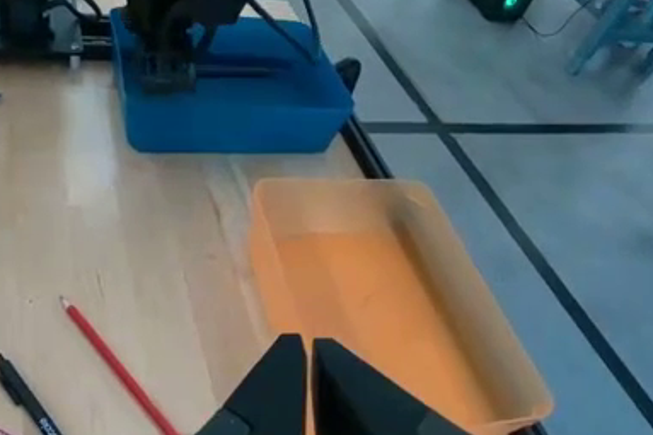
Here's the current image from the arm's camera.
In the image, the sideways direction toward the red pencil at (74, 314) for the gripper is left.
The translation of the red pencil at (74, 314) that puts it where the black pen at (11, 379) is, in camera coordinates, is 3 cm left, 4 cm down and 5 cm back.
